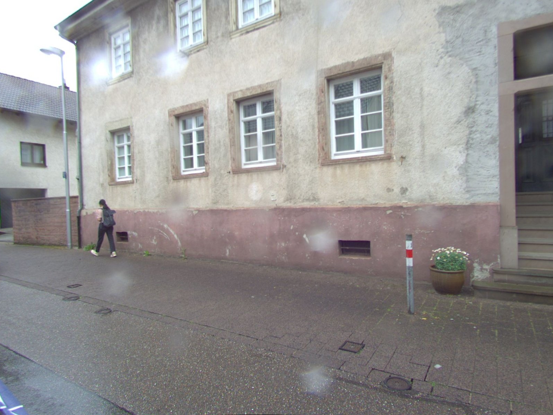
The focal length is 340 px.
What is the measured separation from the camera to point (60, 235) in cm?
1168

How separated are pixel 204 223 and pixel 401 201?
14.3 feet

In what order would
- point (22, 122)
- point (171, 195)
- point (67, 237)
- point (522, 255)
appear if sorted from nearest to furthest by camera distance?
point (522, 255) < point (171, 195) < point (67, 237) < point (22, 122)

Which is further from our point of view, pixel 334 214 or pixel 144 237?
pixel 144 237

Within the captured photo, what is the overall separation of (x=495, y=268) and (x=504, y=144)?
169 cm

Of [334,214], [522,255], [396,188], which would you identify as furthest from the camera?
[334,214]

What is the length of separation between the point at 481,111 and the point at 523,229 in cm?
170

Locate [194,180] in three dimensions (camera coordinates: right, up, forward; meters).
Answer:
(-1.96, 0.63, 8.17)

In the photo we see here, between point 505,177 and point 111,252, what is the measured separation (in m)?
8.97

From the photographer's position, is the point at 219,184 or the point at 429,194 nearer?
the point at 429,194

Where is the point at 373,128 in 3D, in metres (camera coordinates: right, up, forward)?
(1.79, 1.43, 6.52)

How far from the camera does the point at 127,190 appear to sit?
31.5 feet

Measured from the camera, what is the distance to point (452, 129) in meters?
5.26

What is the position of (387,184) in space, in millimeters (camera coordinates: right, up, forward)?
(1827, 372, 5792)

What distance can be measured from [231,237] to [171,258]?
1997 mm

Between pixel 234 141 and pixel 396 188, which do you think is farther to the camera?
pixel 234 141

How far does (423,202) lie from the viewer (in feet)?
17.8

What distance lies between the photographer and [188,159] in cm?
901

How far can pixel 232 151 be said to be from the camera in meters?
7.52

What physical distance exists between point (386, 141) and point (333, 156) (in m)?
1.02

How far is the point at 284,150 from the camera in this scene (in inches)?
268

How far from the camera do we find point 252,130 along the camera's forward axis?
810 centimetres

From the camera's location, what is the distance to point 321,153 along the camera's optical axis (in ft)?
21.1
